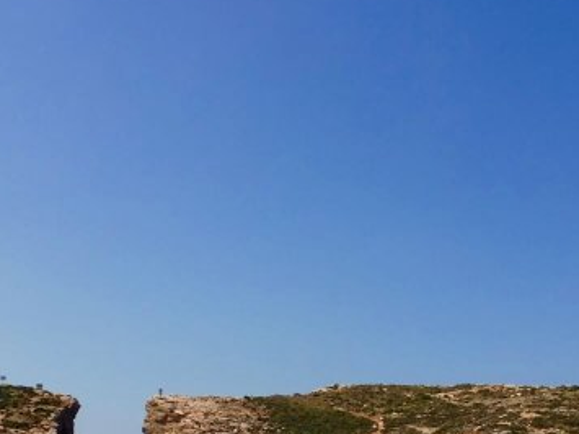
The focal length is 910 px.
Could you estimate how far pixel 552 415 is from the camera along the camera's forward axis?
233ft

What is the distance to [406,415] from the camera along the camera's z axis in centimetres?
7726

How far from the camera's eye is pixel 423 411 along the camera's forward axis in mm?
77543

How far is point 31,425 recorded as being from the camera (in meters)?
75.8

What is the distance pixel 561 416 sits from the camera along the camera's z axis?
7029cm

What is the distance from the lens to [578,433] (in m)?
66.3

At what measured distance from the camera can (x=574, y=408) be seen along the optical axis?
238 ft
